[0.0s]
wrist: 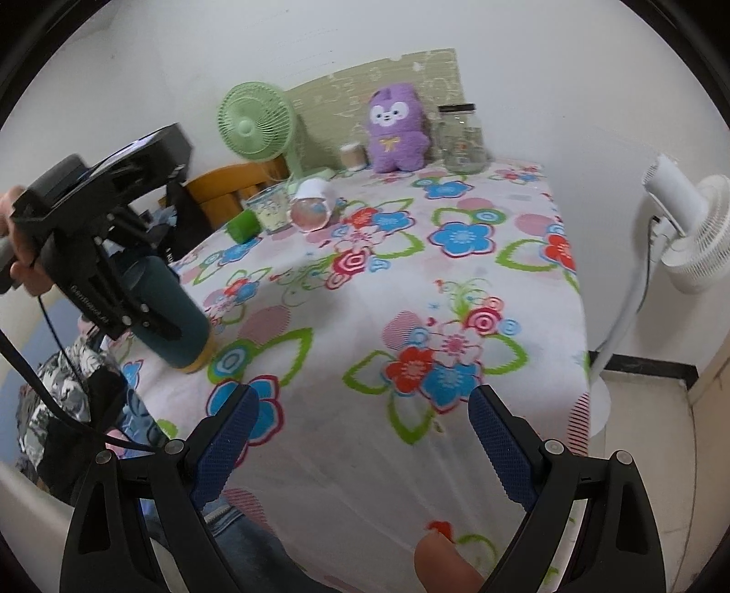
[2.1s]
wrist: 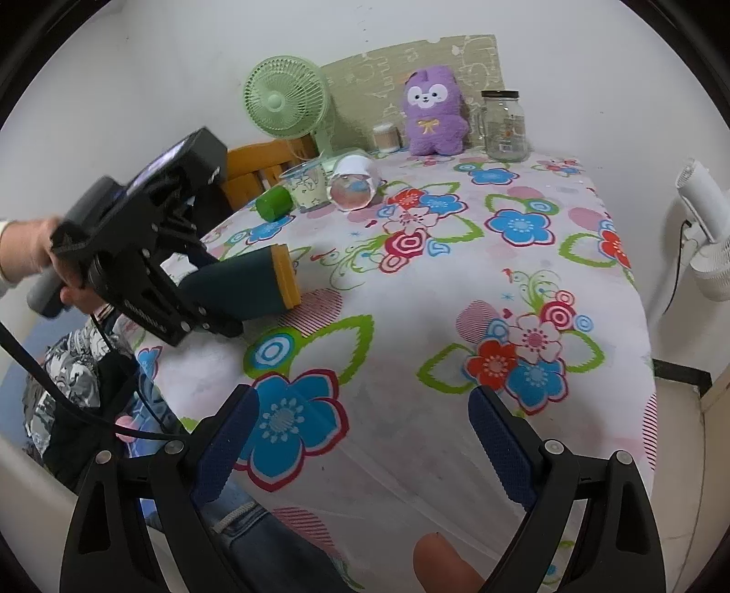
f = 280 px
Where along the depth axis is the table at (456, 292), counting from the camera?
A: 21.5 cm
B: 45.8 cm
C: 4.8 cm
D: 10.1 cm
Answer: A: 21.5 cm
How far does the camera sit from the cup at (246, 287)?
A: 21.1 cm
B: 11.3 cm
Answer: A: 21.1 cm
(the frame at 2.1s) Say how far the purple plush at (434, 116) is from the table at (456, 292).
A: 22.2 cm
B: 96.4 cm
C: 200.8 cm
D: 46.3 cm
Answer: D: 46.3 cm
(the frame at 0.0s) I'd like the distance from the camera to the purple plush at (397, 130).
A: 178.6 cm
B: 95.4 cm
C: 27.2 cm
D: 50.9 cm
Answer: D: 50.9 cm
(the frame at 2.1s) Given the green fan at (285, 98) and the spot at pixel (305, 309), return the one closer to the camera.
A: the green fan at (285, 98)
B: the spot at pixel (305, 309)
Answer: B: the spot at pixel (305, 309)
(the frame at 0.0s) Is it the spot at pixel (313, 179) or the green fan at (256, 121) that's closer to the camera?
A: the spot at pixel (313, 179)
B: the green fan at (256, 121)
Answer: A: the spot at pixel (313, 179)
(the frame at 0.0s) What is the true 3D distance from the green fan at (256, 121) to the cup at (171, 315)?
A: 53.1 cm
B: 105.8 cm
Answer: A: 53.1 cm
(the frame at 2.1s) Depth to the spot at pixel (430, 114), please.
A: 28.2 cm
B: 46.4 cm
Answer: B: 46.4 cm
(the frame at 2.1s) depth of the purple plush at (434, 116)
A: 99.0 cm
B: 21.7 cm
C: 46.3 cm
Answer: C: 46.3 cm
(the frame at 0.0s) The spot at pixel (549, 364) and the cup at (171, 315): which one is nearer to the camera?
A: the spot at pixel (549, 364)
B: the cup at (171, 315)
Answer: A: the spot at pixel (549, 364)
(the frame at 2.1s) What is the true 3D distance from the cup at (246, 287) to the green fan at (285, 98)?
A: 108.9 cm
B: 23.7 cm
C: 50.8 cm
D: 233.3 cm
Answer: C: 50.8 cm
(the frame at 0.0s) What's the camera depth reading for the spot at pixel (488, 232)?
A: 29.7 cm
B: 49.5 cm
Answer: A: 29.7 cm
